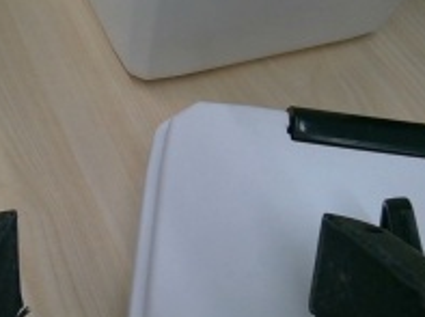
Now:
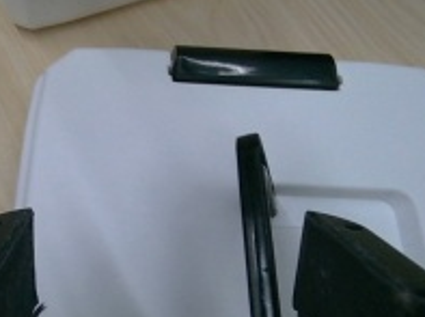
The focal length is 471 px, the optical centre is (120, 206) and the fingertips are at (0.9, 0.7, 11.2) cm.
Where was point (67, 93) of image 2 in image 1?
[193, 143]
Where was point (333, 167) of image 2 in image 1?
out of view
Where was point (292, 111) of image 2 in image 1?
[405, 176]
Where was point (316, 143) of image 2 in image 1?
out of view
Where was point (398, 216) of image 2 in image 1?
out of view
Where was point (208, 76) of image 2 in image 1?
[325, 138]
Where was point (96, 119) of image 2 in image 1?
[219, 170]
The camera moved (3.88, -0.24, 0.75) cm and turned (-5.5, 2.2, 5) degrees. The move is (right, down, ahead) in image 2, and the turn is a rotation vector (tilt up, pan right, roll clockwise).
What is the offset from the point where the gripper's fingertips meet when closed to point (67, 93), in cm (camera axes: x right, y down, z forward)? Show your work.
In image 1: (193, 143)
Lens distortion: small
With the camera's turn undone = (193, 143) rotated by (5.5, -2.2, -5) degrees = (168, 91)
Parallax in x = 168 − 67 = 101 px
Pixels from centre = 168 − 120 = 48 px
Depth = (focal length × move right − pixels from centre × move ahead) / parallax = (471 × 3.88 − 48 × 0.75) / 101 = (1827.48 − 36) / 101 = 1791.48 / 101 = 17.7 cm
Right of the camera = (x − centre x) × depth / focal length = (67 − 120) × 17.7 / 471 = -2.0 cm
Down from the camera = (y − centre y) × depth / focal length = (93 − 206) × 17.7 / 471 = -4.2 cm
Offset = (right, down, depth) − fingertips = (-2.0, -4.2, 17.7) − (0.9, 0.7, 11.2) = (-2.9, -4.9, 6.5) cm
Between the fingers? no
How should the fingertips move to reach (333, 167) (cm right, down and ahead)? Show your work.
In image 1: out of view, so can't triangulate
Estimated depth ≈ 17.3 cm
Right of the camera = (x − centre x) × depth / focal length = (333 − 120) × 17.3 / 471 = 7.8 cm
Down from the camera = (y − centre y) × depth / focal length = (167 − 206) × 17.3 / 471 = -1.4 cm
Offset = (right, down, depth) − fingertips = (7.8, -1.4, 17.3) − (0.9, 0.7, 11.2) = (6.9, -2.1, 6.1) cm
Between the fingers? no
